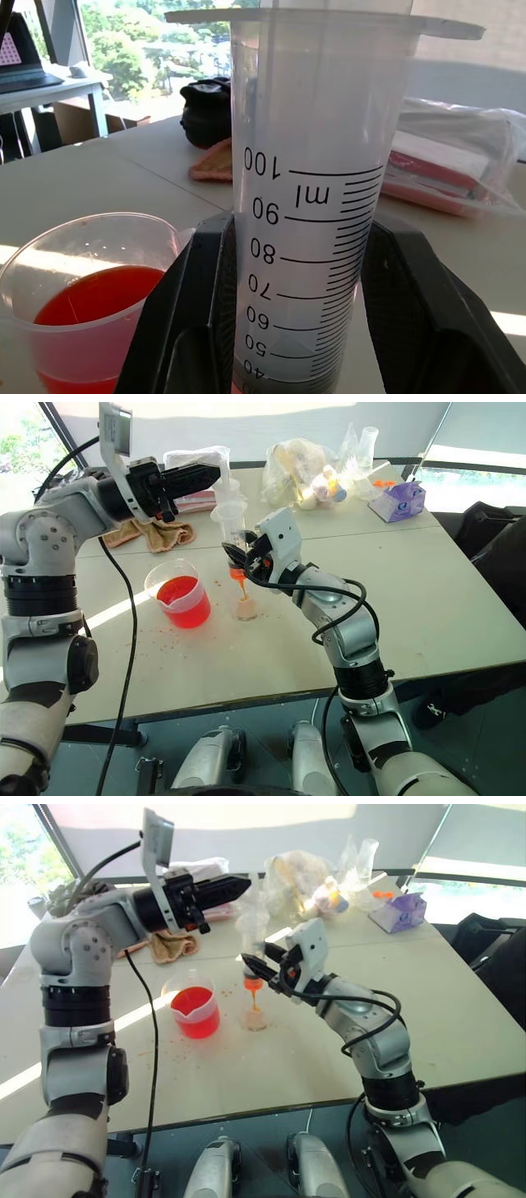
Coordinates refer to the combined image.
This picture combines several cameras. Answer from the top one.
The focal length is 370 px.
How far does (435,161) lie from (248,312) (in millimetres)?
388

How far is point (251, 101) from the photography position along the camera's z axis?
2.86 inches

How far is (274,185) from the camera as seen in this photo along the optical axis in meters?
0.074

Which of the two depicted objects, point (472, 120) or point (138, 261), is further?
point (472, 120)

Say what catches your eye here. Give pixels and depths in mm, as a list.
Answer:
- syringe [310,215]: 75 mm

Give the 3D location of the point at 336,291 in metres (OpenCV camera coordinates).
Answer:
(0.017, 0.022, 0.085)

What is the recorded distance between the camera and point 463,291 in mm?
64

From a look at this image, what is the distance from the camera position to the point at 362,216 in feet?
0.261

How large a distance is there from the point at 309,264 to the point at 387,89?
39 mm

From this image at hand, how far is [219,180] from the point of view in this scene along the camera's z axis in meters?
0.507

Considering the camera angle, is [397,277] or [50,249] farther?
[50,249]

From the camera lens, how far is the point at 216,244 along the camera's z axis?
0.251ft

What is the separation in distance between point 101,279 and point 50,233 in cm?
4.1

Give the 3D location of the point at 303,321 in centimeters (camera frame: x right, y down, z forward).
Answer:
(0.9, 2.9, 8.7)

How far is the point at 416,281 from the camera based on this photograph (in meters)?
0.065

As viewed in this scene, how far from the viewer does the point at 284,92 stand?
6.9cm

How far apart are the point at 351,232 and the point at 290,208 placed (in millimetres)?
15

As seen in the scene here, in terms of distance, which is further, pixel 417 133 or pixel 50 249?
pixel 417 133
